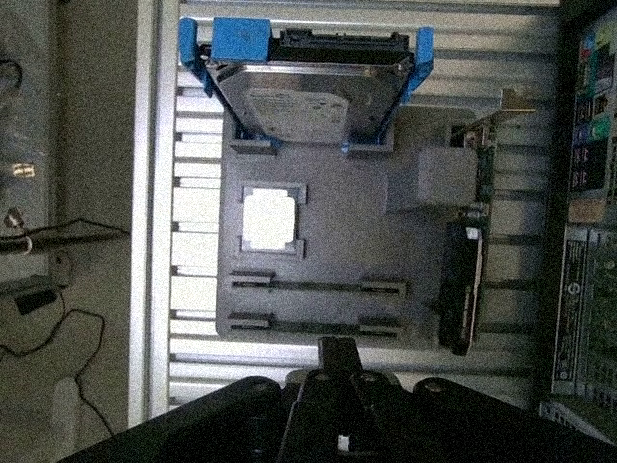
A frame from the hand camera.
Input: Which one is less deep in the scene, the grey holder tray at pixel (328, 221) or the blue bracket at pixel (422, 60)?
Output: The blue bracket.
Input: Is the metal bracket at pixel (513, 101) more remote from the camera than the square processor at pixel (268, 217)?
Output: No.
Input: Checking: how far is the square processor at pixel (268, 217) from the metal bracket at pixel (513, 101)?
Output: 7.5 inches.
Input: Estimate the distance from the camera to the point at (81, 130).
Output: 45.0 inches.
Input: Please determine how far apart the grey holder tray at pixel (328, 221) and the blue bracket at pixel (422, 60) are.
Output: 6.9 inches.
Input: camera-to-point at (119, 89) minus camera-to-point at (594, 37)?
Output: 33.3 inches.
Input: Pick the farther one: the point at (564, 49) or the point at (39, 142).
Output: The point at (39, 142).
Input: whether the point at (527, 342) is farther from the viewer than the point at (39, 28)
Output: No.
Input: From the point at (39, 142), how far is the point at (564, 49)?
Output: 47.7 inches.
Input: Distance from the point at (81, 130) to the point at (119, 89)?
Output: 6.7 inches.
